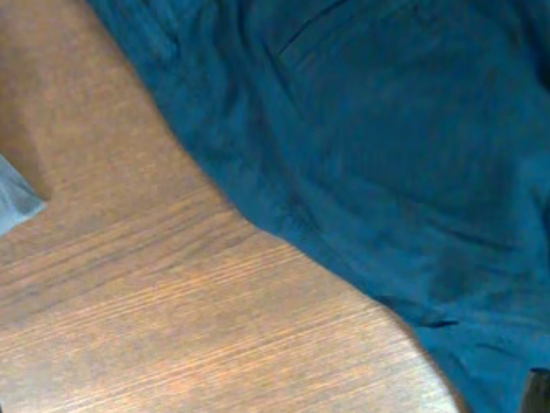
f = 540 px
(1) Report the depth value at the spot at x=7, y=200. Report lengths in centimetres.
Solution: 28.5 centimetres.
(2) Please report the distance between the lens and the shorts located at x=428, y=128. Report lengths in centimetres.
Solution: 31.4 centimetres.
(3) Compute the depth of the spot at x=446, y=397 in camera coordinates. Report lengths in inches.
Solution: 13.1 inches.
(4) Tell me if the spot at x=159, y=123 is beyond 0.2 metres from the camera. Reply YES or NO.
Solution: YES.
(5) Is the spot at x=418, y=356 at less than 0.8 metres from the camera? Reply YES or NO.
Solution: YES.
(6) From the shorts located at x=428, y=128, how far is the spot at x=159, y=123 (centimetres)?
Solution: 15.6 centimetres.
